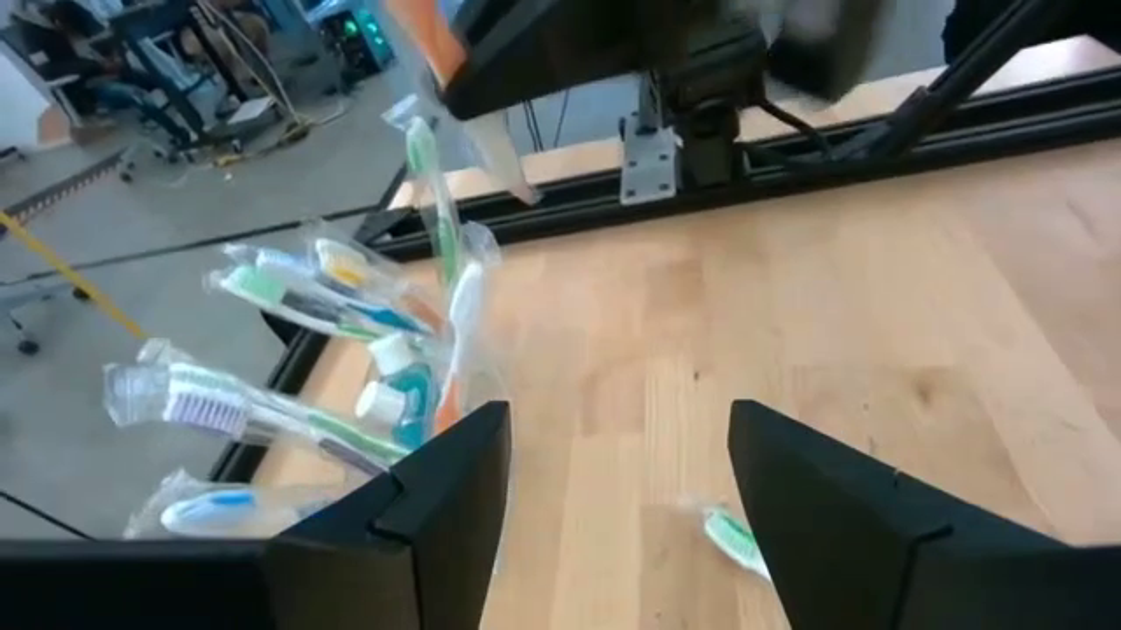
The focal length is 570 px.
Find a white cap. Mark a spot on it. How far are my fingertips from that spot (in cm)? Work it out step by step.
Where the fingertips would meet: pixel (617, 419), depth ≈ 11.0 cm
White cap: pixel (379, 408), depth ≈ 31.5 cm
Forward = object depth - fingertip depth = 31.5 - 11.0 = 20.5 cm
Right of the fingertips ≈ -11.3 cm
Down from the fingertips ≈ 3.0 cm
Straight-line distance = √(forward² + right² + down²) = √(20.5² + (-11.3)² + 3.0²) = 23.6 cm
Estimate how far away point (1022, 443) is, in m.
0.284
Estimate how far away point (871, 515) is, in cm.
6.4
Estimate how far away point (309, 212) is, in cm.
286.0
